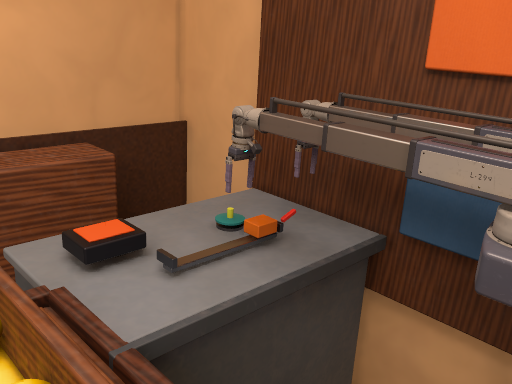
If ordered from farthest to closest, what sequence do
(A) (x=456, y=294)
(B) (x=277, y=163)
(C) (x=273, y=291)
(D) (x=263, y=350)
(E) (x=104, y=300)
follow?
(B) (x=277, y=163), (A) (x=456, y=294), (D) (x=263, y=350), (C) (x=273, y=291), (E) (x=104, y=300)

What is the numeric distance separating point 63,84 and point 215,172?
35.73 inches

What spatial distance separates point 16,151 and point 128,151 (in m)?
0.601

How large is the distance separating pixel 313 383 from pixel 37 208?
1345 millimetres

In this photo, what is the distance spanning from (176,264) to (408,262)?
933 mm

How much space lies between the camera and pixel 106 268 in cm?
155.1

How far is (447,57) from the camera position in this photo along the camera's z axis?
1622 millimetres

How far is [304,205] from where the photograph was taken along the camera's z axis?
7.352ft

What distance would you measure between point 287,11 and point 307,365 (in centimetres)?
147.1

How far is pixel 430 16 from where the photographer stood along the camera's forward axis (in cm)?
166.4

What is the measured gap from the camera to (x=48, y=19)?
2.258 metres

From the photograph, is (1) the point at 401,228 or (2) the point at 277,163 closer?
(1) the point at 401,228

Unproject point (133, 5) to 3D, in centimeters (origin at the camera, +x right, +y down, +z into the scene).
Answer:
(-63.8, -97.1, 252.9)

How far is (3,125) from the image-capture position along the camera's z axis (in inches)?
88.24

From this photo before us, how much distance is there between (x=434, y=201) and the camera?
174.8 cm

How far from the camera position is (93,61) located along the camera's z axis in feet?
8.065

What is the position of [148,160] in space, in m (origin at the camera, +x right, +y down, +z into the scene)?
(-0.607, -0.178, 2.745)

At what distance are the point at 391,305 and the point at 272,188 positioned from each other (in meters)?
0.769

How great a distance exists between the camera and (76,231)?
1.576 m

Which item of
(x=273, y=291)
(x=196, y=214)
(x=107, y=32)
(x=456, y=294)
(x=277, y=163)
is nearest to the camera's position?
(x=273, y=291)

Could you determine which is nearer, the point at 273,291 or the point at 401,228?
the point at 273,291

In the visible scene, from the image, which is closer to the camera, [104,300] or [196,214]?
[104,300]

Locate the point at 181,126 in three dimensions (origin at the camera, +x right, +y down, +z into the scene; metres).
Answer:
(-0.436, -0.383, 2.843)
